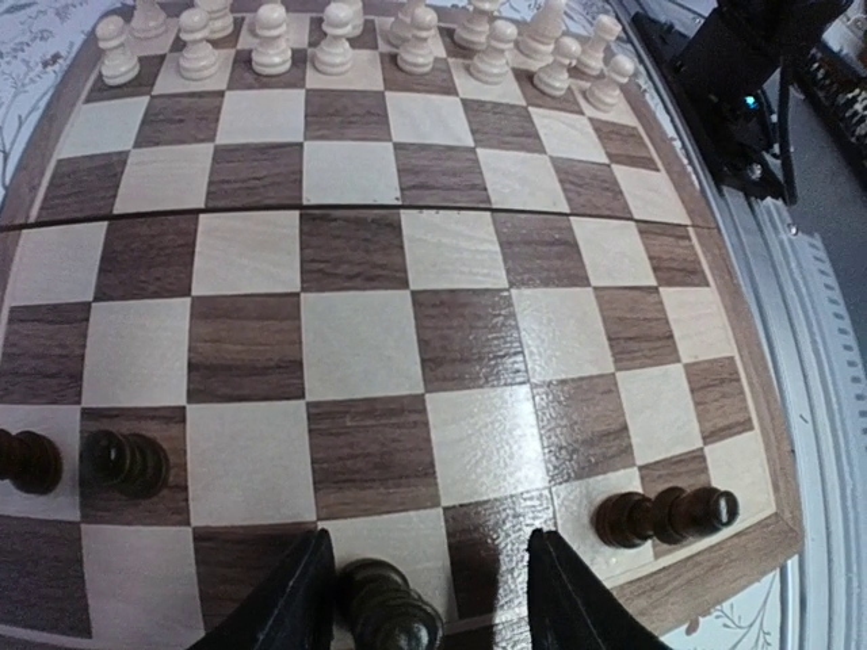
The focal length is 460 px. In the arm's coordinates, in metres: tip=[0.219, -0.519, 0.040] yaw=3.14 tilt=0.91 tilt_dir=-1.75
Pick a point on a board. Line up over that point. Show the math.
Board: at (416, 317)
Going straight down, the gripper lands at: (422, 549)
Offset right in the picture ≈ -0.002 m
Offset up in the picture ≈ 0.062 m
Picture right, in the arm's axes = (cos(yaw), sin(yaw)) = (cos(3.14), sin(3.14)) = (-1.000, 0.002)
Picture up, in the arm's axes = (-sin(yaw), cos(yaw)) = (-0.002, -1.000)
Move = offset right × picture right + offset up × picture up = -0.002 × (-1.000, 0.002) + 0.062 × (-0.002, -1.000) = (0.002, -0.062) m
New position = tip + move = (0.219, -0.519) + (0.002, -0.062) = (0.221, -0.581) m
Length of the move = √(0.002² + (-0.062)²) = 0.062 m
Lined up already (within 0.02 m)? 0.062 ≥ 0.02, so no
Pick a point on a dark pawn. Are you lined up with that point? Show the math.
Dark pawn: at (386, 615)
Going straight down, the gripper lands at: (422, 549)
Offset right in the picture ≈ -0.012 m
Offset up in the picture ≈ -0.011 m
Picture right, in the arm's axes = (cos(yaw), sin(yaw)) = (cos(3.14), sin(3.14)) = (-1.000, 0.002)
Picture up, in the arm's axes = (-sin(yaw), cos(yaw)) = (-0.002, -1.000)
Move = offset right × picture right + offset up × picture up = -0.012 × (-1.000, 0.002) + (-0.011) × (-0.002, -1.000) = (0.012, 0.011) m
New position = tip + move = (0.219, -0.519) + (0.012, 0.011) = (0.231, -0.508) m
Length of the move = √(0.012² + 0.011²) = 0.016 m
Lined up (within 0.02 m)? 0.016 < 0.02, so yes
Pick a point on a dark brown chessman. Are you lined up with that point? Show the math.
Dark brown chessman: at (630, 517)
Going straight down, the gripper lands at: (422, 549)
Offset right in the picture ≈ 0.052 m
Offset up in the picture ≈ 0.005 m
Picture right, in the arm's axes = (cos(yaw), sin(yaw)) = (cos(3.14), sin(3.14)) = (-1.000, 0.002)
Picture up, in the arm's axes = (-sin(yaw), cos(yaw)) = (-0.002, -1.000)
Move = offset right × picture right + offset up × picture up = 0.052 × (-1.000, 0.002) + 0.005 × (-0.002, -1.000) = (-0.052, -0.005) m
New position = tip + move = (0.219, -0.519) + (-0.052, -0.005) = (0.167, -0.524) m
Length of the move = √((-0.052)² + (-0.005)²) = 0.052 m
Lined up (within 0.02 m)? 0.052 ≥ 0.02, so no
